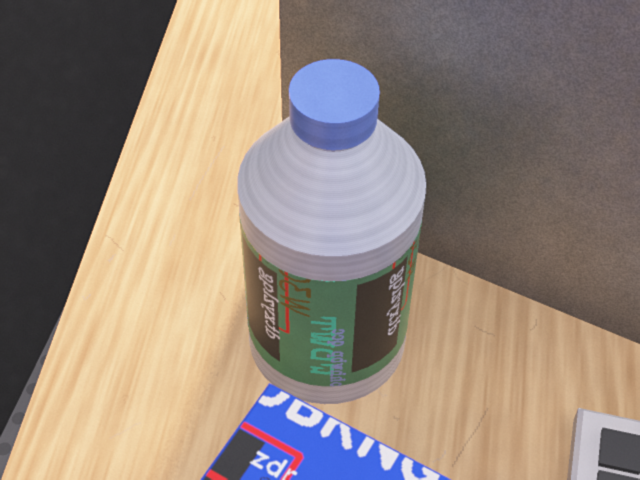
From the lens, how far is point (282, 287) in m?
0.394

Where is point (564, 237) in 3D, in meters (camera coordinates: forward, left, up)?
(0.447, -0.102, 0.001)

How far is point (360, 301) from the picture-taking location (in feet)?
1.298

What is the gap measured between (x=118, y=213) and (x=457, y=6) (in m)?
0.208

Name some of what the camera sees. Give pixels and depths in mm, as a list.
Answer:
- bottle (330, 238): 369 mm

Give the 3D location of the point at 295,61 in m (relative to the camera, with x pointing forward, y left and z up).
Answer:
(0.448, 0.010, 0.075)

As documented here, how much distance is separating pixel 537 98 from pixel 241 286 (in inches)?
6.53

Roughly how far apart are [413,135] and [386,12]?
61mm

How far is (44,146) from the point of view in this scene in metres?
1.121

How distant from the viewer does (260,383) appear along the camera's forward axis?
0.459m

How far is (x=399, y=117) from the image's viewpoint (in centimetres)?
44.2

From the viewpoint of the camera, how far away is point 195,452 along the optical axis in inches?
17.29

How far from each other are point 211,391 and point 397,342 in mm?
82

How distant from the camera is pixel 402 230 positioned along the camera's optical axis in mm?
377

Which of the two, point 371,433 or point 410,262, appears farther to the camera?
point 371,433

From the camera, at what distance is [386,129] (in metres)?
0.382

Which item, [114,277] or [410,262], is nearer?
[410,262]

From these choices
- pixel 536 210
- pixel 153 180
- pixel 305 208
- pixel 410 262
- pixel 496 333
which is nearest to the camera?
pixel 305 208
